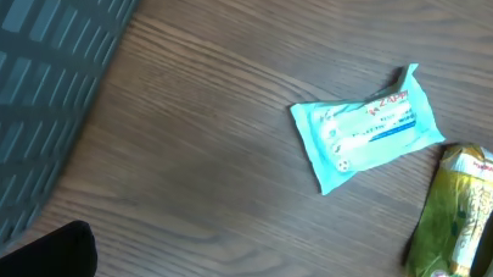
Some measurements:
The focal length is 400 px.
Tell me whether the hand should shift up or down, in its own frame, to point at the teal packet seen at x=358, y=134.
To aim directly at the teal packet seen at x=358, y=134, the end effector must shift, in its own frame, down.
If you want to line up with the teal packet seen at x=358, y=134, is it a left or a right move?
Right!
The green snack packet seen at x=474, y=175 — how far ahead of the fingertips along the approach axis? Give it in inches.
8.2 in ahead.
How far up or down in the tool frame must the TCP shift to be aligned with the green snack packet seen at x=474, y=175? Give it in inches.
In the gripper frame, the vertical correction needed to align with the green snack packet seen at x=474, y=175 is 5.2 in down.
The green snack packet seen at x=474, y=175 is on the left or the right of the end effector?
It's right for the green snack packet seen at x=474, y=175.
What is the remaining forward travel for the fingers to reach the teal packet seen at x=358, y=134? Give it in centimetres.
The teal packet seen at x=358, y=134 is 23.2 cm ahead.
